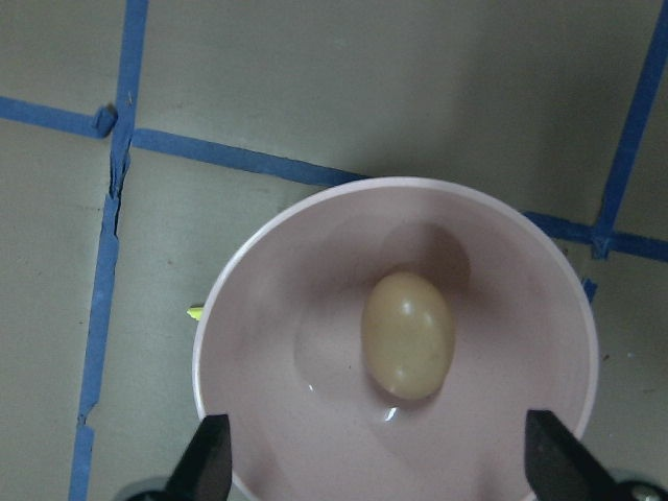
1. are the fingers sitting to the right of the bowl seen at 318,433? True or false?
True.
2. Take the egg as the reference point: in the frame, is the bowl seen at 318,433 up or down from it?
Down.
3. What's the sideways direction that gets the gripper clear of the egg?
Left.
